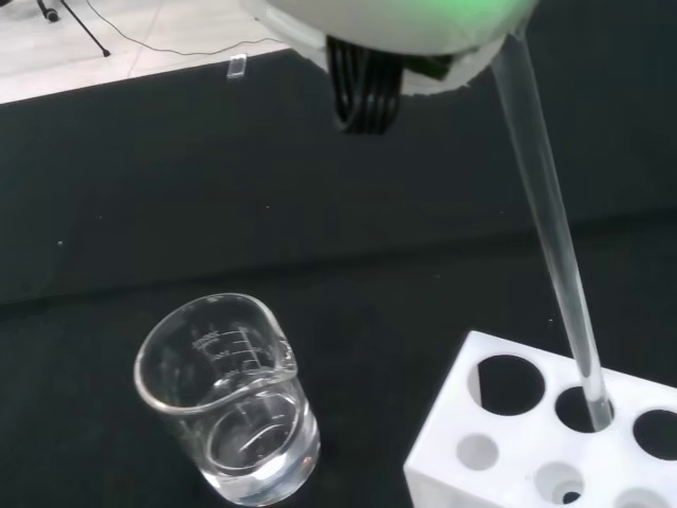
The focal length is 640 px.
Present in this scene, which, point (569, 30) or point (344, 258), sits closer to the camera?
point (344, 258)

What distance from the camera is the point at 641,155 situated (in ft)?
1.57

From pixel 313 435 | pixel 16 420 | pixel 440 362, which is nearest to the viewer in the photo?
pixel 313 435

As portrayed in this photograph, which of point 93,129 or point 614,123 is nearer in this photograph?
point 614,123

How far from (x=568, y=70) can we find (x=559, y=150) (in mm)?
117

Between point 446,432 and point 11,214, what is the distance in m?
0.49

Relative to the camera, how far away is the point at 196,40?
2.62 meters

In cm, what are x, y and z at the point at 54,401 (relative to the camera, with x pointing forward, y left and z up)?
(42.4, 18.7, -9.6)

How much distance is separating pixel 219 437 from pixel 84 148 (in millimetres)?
412

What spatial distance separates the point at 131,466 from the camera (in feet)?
1.24

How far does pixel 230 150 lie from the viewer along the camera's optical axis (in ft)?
1.96

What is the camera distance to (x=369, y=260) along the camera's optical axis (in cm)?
45.8

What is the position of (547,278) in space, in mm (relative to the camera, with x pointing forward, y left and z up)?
(415, -131, -15)

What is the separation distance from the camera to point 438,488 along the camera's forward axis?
0.25 meters

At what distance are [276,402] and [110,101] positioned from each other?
19.01 inches

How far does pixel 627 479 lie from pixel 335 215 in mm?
309

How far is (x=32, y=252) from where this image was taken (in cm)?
54.5

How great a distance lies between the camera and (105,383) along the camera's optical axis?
16.78 inches

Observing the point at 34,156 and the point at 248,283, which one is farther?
the point at 34,156

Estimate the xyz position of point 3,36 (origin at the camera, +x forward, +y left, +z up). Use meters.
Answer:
(3.127, 1.622, 1.050)

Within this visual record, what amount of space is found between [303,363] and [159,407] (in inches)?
5.23

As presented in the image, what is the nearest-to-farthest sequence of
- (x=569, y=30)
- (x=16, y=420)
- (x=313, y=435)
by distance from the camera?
(x=313, y=435) < (x=16, y=420) < (x=569, y=30)

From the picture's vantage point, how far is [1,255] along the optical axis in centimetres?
55.0
